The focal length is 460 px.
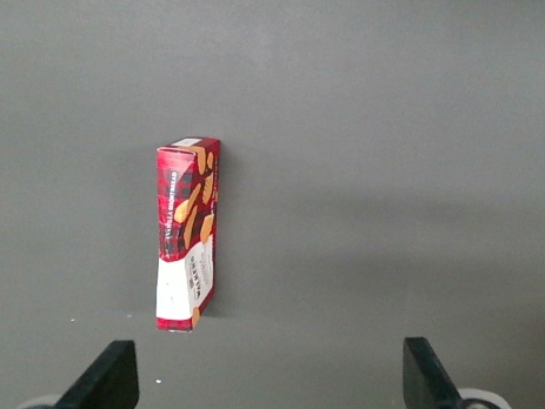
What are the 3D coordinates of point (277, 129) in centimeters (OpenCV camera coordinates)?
(0.6, -8.7, 53.2)

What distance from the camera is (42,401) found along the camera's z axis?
2.143 feet

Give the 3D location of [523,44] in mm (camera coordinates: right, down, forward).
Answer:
(279, -179, 487)

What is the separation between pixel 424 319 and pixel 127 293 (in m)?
0.386

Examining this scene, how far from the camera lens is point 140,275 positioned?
1.945ft

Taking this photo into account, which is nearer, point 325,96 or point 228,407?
point 325,96

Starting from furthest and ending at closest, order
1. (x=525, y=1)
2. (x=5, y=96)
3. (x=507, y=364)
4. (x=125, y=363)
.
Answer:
(x=507, y=364), (x=5, y=96), (x=525, y=1), (x=125, y=363)

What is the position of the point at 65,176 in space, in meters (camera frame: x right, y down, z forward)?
(-0.248, -0.033, 0.562)

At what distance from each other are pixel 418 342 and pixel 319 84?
16.69 inches

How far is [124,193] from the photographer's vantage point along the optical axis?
56.2cm

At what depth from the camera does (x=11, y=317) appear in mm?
621

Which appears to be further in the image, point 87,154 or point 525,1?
point 87,154

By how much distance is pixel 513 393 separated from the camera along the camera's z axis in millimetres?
622

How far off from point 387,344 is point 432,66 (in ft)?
1.187

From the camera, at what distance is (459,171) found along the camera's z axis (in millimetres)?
530

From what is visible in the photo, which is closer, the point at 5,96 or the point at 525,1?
the point at 525,1

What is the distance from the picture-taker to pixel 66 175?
56.1cm

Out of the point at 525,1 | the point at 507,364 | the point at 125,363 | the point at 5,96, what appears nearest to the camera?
the point at 125,363

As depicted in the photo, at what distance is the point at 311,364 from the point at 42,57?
0.503m

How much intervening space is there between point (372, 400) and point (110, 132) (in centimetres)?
49.2

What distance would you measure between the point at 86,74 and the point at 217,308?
0.325 metres

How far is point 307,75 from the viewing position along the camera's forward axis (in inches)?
20.19

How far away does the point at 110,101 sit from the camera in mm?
535
